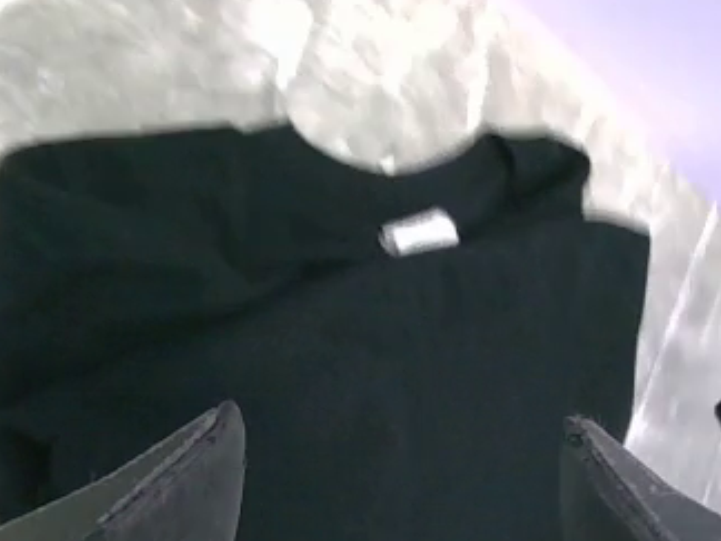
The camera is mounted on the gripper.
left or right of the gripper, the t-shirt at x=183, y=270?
Left
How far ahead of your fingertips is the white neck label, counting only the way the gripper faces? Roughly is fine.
Roughly 0.18 metres
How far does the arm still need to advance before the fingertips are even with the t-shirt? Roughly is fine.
Roughly 0.11 metres
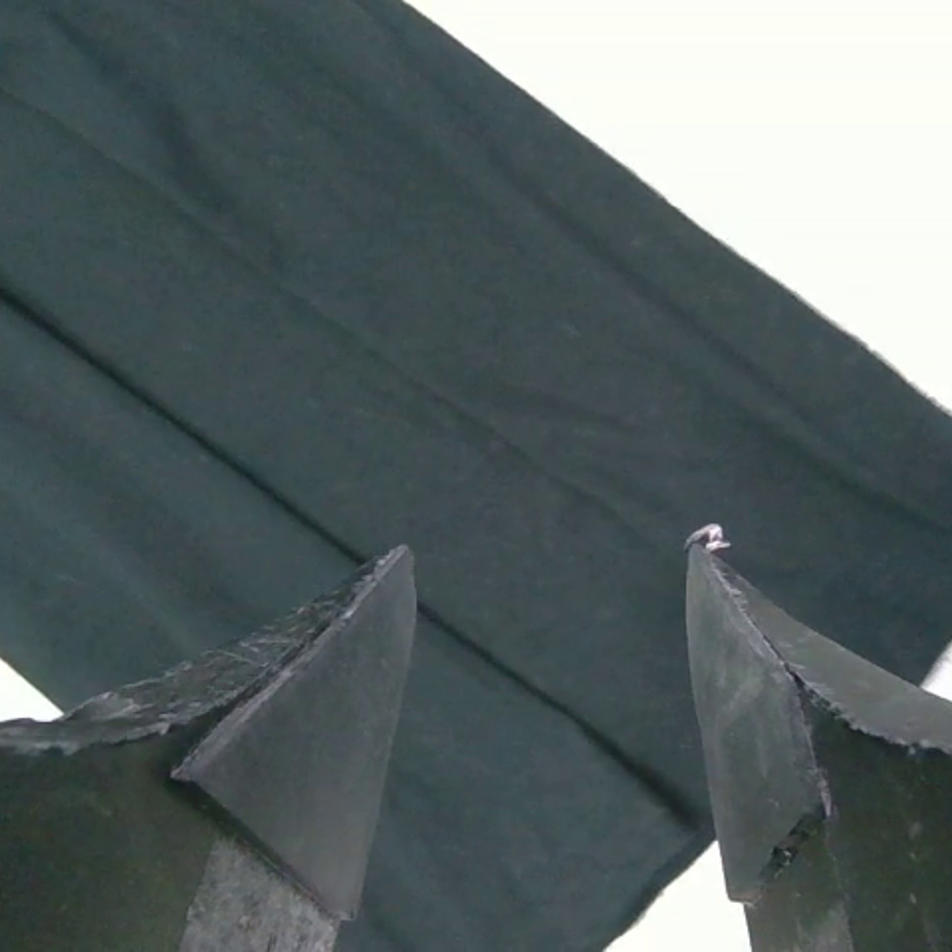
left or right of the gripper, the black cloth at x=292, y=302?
Left
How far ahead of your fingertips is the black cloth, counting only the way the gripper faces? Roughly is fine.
Roughly 0.14 metres
